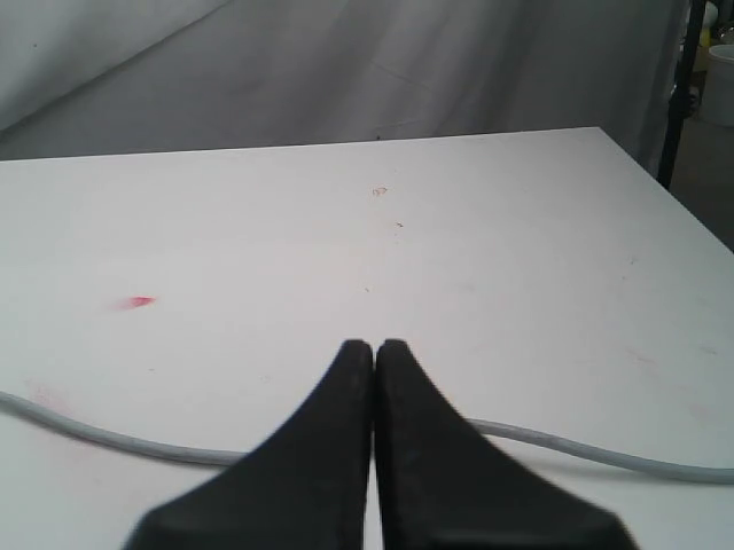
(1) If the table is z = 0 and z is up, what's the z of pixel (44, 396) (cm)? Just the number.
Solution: 0.0
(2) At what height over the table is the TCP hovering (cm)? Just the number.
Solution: 17.4
